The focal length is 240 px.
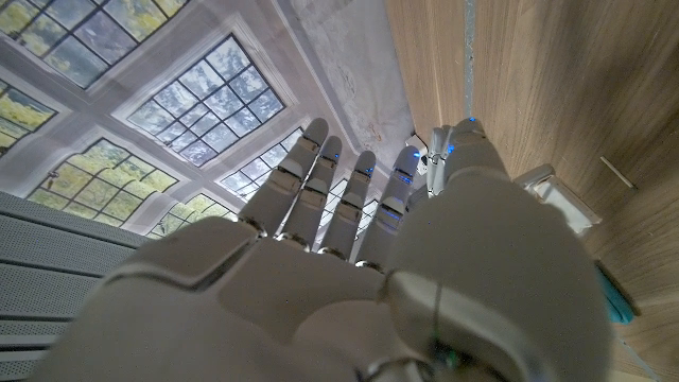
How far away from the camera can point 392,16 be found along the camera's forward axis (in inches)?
20.40

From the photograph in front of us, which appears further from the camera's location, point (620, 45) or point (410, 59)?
point (410, 59)

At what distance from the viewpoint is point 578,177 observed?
303 millimetres

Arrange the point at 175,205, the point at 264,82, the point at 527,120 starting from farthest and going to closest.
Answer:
the point at 175,205 → the point at 264,82 → the point at 527,120

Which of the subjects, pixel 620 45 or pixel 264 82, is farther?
pixel 264 82

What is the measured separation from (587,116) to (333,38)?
0.453 m

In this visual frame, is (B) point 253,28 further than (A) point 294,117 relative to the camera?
No

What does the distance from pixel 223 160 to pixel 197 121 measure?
0.112m

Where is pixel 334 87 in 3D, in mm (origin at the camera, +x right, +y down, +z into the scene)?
(-23, -257, 589)

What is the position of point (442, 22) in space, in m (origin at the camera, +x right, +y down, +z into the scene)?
(0.157, -0.259, 0.376)

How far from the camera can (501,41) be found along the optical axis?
29.5cm

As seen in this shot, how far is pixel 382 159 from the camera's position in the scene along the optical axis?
0.882 m

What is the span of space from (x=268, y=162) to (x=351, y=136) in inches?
10.12

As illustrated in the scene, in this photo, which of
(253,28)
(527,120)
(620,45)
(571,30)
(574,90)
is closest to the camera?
(620,45)

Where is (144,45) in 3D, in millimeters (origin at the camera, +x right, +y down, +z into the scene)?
(-336, -240, 399)

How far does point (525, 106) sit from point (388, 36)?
0.376 meters

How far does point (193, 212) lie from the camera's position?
2.313 ft

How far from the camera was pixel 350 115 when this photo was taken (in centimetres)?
67.1

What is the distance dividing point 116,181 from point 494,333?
2.535 feet

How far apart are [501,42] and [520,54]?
30mm

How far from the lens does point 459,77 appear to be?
41.7 cm

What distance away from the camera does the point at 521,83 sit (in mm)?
302

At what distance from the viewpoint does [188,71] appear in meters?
0.447
